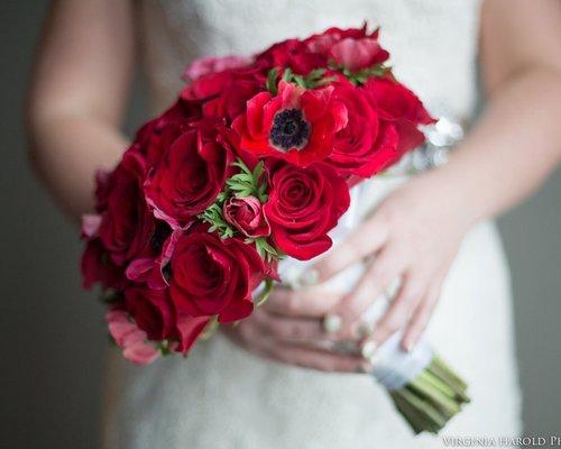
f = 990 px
Q: Next: overall length of the white satin ribbon wrap.
A: 14.8 cm
Q: how long is the red rose at (126, 211)
A: 7.4 cm
Q: Tell me the distance from the camera to the red rose at (126, 211).
A: 64.6 cm
